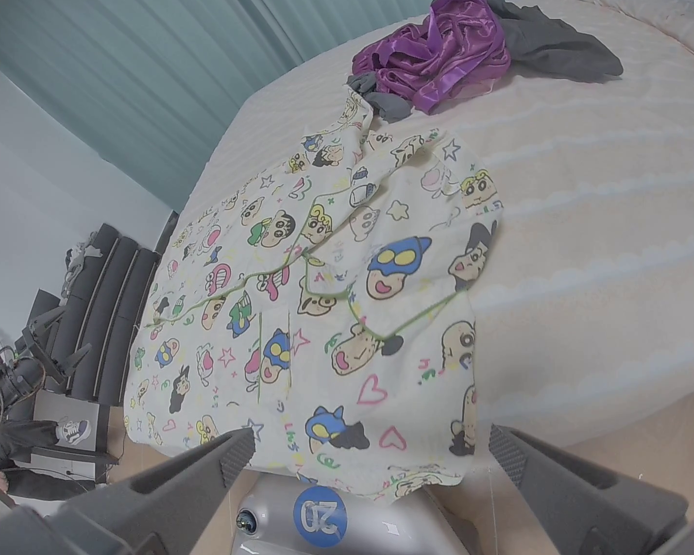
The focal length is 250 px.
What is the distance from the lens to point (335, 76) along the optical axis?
626mm

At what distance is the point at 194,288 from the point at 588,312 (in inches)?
19.05

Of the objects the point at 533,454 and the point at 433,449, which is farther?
the point at 433,449

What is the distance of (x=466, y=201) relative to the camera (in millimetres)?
205

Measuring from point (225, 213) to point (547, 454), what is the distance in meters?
0.52

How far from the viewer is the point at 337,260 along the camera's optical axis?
0.857ft

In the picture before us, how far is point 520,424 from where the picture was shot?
12.8 cm

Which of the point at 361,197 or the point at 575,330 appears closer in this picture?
the point at 575,330

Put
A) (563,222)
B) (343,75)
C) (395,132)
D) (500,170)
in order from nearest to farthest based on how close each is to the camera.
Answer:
(563,222)
(500,170)
(395,132)
(343,75)

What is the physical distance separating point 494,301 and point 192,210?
70.0 cm

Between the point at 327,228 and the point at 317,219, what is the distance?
1.8 centimetres

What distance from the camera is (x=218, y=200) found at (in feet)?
1.72

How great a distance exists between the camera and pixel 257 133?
649 millimetres

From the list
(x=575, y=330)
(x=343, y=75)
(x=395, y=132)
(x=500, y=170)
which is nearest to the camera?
(x=575, y=330)

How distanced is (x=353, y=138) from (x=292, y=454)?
0.36 metres

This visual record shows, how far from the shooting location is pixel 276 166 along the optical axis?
0.44 metres

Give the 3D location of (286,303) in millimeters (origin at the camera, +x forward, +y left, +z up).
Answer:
(252, 61, -25)

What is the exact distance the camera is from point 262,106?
2.717 ft

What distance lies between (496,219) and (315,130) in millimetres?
409

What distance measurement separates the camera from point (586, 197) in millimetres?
164

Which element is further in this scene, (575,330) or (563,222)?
(563,222)

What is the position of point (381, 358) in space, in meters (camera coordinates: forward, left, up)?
(0.170, -0.024, -0.057)

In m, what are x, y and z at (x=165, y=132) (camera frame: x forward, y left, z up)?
(1.491, 1.312, 1.077)
